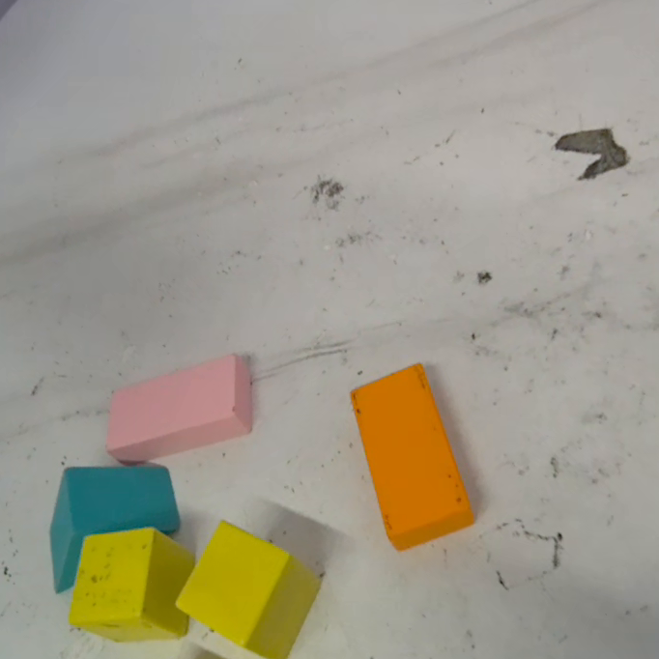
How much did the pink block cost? I can't tell its price from the photo.
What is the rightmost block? An orange rectangular block
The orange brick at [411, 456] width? ~0.028 metres
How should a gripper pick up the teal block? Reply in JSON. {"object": "teal block", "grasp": "close the jaws on two opposite sides", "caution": "avoid bumping the yellow cube next to it"}
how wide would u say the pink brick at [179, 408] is ~0.032 metres
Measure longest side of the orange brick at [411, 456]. ~0.058 metres
